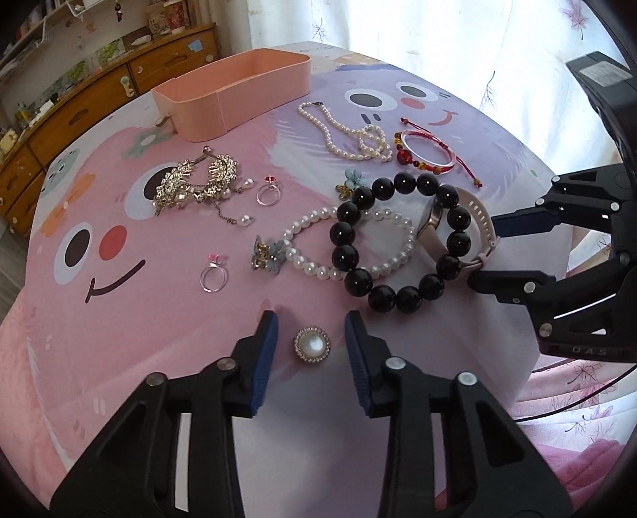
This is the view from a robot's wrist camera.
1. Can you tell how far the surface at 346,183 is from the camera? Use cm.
around 17.5 cm
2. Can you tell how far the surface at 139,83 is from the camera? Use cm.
around 55.3 cm
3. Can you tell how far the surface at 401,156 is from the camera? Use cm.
around 18.9 cm
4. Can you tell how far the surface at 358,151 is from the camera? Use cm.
around 20.1 cm
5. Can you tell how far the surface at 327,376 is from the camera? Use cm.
around 11.5 cm
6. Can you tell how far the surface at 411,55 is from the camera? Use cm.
around 30.9 cm
